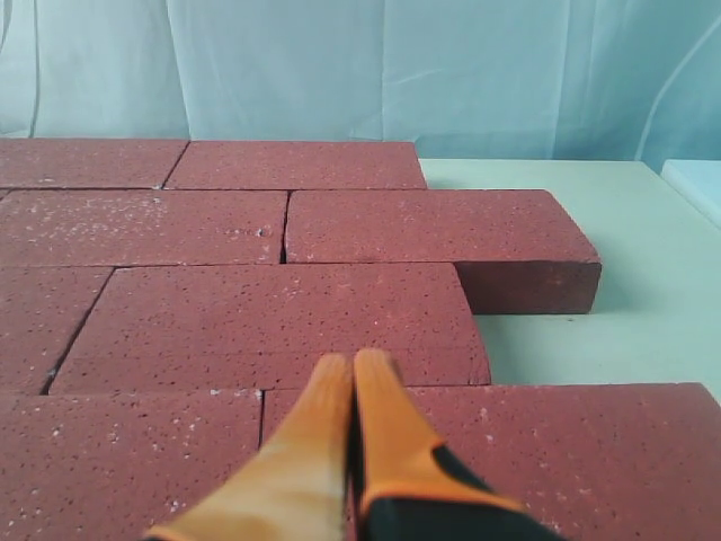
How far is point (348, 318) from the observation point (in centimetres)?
34.5

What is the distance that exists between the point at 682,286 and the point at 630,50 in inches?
12.40

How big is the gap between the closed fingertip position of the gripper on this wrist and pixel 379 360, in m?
0.013

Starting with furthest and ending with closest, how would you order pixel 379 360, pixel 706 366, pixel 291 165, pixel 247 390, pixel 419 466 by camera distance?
pixel 291 165, pixel 706 366, pixel 247 390, pixel 379 360, pixel 419 466

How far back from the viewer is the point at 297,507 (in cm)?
6.4

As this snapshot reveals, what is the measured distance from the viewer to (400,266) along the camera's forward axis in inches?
15.58

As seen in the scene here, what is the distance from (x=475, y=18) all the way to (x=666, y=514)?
0.537 metres

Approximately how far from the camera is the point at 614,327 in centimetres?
42.4

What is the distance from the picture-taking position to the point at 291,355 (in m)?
0.317

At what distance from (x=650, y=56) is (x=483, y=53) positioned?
19.2 centimetres

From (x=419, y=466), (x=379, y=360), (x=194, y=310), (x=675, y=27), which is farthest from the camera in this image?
(x=675, y=27)

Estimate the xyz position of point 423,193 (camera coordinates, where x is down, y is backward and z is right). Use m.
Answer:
(-0.048, -0.494, 0.058)

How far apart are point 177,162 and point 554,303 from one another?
0.366 m

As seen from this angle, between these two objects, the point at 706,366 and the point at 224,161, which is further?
the point at 224,161

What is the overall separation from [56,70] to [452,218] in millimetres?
519

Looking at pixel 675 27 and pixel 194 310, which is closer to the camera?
pixel 194 310

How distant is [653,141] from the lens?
27.50 inches

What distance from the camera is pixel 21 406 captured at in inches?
11.03

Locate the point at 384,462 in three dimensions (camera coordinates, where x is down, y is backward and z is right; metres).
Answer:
(0.029, -0.076, 0.004)

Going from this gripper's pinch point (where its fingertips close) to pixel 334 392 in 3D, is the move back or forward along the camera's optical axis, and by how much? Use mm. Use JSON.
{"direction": "back", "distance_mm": 24}

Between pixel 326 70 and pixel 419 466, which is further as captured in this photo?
pixel 326 70

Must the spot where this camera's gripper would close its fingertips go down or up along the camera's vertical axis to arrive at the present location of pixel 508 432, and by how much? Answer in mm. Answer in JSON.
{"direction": "down", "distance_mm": 60}

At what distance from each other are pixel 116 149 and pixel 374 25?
31.1 centimetres

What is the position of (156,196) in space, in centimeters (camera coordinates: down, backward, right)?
(-4.3, -47.5, -17.2)

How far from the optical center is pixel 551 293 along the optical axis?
1.384 feet

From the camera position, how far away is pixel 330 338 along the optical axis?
329 millimetres

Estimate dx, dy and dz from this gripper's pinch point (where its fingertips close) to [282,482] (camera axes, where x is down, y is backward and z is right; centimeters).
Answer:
(-0.2, 5.0, -0.9)
